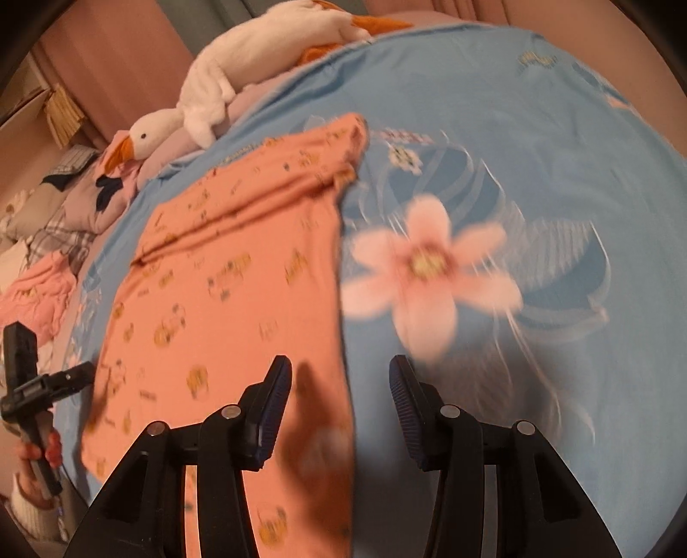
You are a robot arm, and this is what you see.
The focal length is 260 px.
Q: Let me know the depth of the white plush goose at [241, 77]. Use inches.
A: It's 15.2 in away.
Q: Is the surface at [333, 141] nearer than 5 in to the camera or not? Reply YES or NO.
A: NO
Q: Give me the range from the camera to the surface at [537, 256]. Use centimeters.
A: Approximately 11.1 cm.
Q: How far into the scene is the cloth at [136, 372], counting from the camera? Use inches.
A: Estimated at 7.0 in.
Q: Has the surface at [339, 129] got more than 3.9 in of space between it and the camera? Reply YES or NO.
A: YES
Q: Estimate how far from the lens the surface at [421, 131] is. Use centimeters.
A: Somewhere near 20.1 cm.
